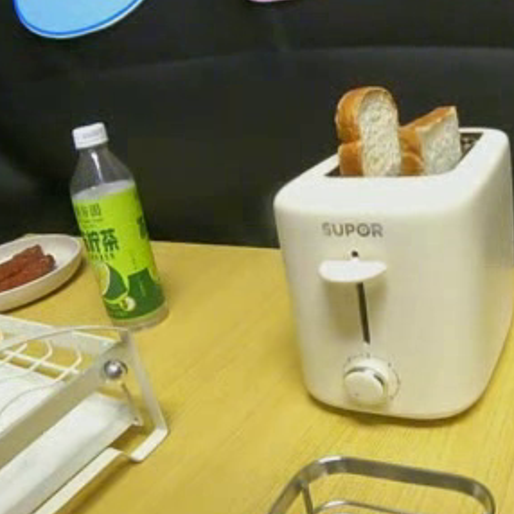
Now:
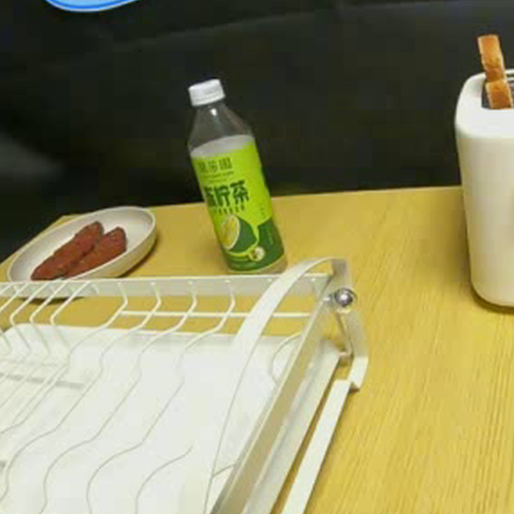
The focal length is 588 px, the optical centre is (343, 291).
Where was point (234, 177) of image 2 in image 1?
[104, 224]
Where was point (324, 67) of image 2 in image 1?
[264, 112]
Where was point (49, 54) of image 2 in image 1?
[23, 75]
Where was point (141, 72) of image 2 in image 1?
[96, 103]
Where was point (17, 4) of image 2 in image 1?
[3, 22]
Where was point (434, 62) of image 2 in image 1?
hidden
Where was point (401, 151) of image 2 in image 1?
hidden
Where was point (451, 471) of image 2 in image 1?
out of view
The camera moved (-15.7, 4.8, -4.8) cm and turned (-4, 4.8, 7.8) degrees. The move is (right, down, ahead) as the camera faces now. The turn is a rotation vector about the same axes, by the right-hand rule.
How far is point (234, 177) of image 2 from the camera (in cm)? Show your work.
Match in image 1: (104, 224)
Lens distortion: too large to triangulate
Depth by eye ≈ 48.9 cm
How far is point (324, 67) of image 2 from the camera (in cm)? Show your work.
Match in image 1: (264, 112)
Lens distortion: too large to triangulate
Depth by eye ≈ 67.1 cm
